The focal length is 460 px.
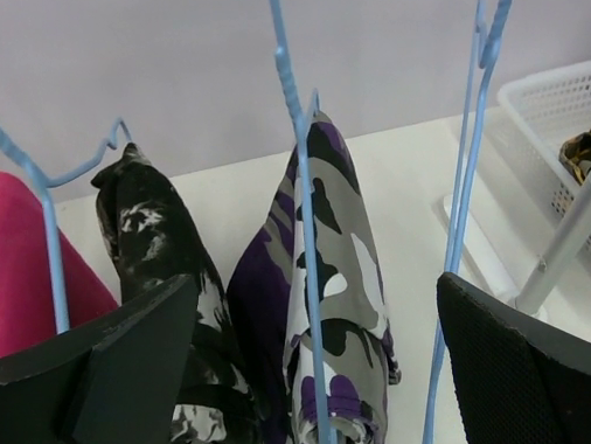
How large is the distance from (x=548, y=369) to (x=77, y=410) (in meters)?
0.080

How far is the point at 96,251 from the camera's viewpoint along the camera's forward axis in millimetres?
642

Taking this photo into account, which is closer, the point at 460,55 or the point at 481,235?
the point at 481,235

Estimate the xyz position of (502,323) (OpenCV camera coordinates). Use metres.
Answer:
(0.045, 0.022, 0.096)

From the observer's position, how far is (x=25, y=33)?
508 millimetres

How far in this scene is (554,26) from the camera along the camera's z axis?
647 millimetres

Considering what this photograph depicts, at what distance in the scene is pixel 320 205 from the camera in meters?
0.324

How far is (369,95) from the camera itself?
67.4cm

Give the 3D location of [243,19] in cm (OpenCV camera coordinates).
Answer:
(-6.2, -24.2, 54.8)

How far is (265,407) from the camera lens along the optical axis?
17.02 inches

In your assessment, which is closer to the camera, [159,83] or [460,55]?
[159,83]

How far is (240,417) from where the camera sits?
317 millimetres

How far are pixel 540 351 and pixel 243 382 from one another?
0.945ft

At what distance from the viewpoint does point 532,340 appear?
0.086 m

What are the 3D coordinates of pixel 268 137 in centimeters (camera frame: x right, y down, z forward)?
(-4.1, -12.8, 69.6)

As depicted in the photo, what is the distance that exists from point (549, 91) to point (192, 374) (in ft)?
2.109

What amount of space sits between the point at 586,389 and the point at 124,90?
614mm

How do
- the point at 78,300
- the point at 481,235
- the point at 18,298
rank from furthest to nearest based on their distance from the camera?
the point at 481,235 > the point at 78,300 > the point at 18,298

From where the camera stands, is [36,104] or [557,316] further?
[36,104]

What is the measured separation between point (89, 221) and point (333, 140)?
451 mm

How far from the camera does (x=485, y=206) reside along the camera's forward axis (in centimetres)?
62.7

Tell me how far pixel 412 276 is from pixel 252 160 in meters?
0.309

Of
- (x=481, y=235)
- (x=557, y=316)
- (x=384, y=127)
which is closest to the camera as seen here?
(x=557, y=316)
